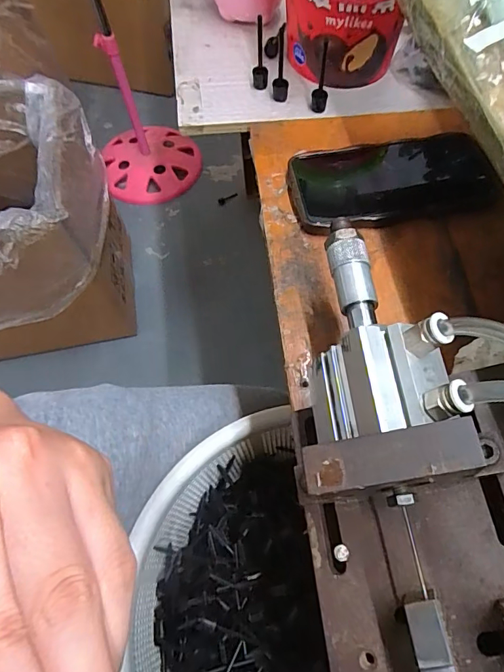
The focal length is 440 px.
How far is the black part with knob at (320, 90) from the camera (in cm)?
39.6
